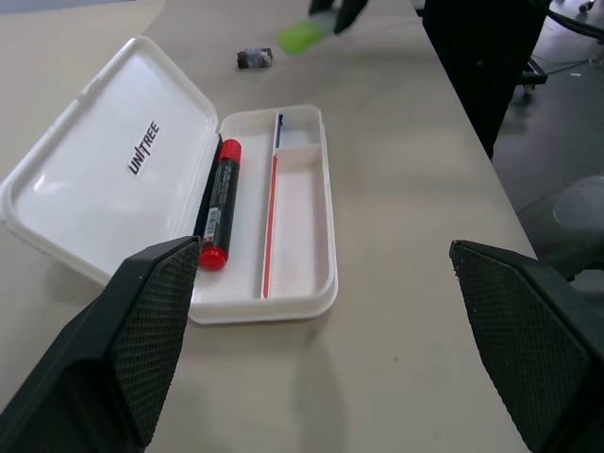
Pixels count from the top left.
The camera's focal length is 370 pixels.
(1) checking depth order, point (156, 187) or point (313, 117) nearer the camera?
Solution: point (156, 187)
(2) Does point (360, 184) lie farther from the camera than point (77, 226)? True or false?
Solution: true
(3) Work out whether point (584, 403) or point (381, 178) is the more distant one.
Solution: point (381, 178)
